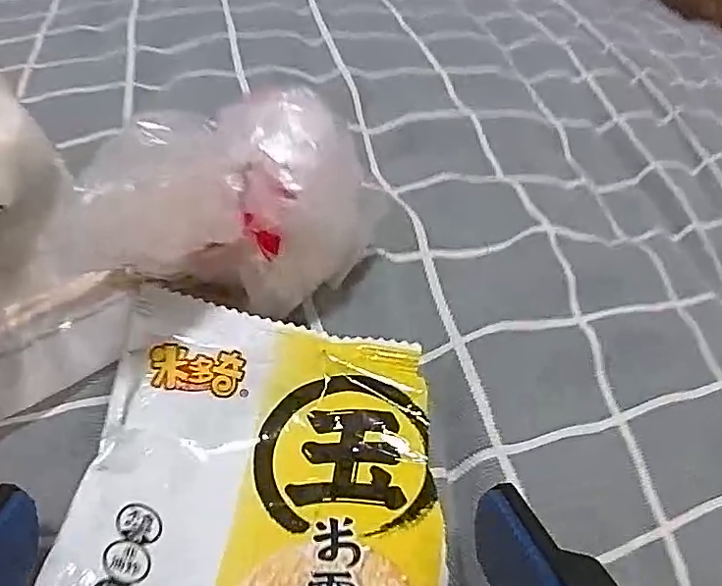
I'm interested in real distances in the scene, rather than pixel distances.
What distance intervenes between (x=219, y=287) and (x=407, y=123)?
5.09 inches

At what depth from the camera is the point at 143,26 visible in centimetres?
27.3

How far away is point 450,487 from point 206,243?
0.08m

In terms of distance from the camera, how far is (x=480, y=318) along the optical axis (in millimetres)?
182

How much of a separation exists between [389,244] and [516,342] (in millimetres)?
51

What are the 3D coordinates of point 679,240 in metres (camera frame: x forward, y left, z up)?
(0.232, -0.136, 0.024)

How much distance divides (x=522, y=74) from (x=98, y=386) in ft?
0.84

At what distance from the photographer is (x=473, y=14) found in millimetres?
343

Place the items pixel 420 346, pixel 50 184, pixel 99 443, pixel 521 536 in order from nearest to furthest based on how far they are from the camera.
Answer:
pixel 521 536 → pixel 99 443 → pixel 50 184 → pixel 420 346

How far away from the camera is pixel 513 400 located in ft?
0.54

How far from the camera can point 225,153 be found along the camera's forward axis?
0.456 ft

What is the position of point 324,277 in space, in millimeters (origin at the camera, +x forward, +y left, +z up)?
(159, 9, 4)

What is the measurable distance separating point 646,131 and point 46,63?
29.8cm

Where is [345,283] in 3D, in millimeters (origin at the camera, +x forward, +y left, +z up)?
(181, 5, 3)

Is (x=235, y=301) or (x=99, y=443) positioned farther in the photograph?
(x=235, y=301)

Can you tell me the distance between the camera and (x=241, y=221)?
0.458 ft

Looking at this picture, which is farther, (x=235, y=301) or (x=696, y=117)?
(x=696, y=117)

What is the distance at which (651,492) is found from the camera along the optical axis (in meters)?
0.15

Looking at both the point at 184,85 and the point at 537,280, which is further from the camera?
the point at 184,85

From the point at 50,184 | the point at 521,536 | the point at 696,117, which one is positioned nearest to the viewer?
the point at 521,536

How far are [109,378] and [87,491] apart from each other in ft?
0.12

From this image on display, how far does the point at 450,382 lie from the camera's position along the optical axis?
16.4 cm

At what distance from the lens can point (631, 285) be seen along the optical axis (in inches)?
8.16
